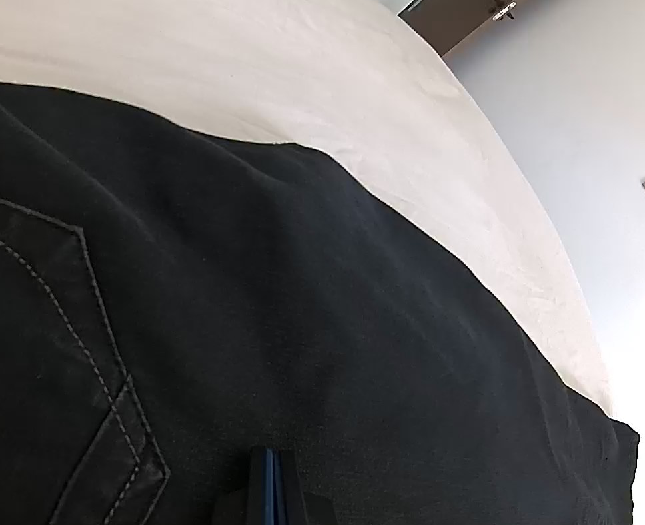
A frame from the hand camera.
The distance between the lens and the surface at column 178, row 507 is 9.0 cm.
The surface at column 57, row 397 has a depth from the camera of 8.4 cm.
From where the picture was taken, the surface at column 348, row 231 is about 18.7 cm away.
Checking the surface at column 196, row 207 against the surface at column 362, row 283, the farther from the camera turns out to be the surface at column 362, row 283.
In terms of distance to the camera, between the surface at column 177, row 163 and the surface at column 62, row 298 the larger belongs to the surface at column 177, row 163.
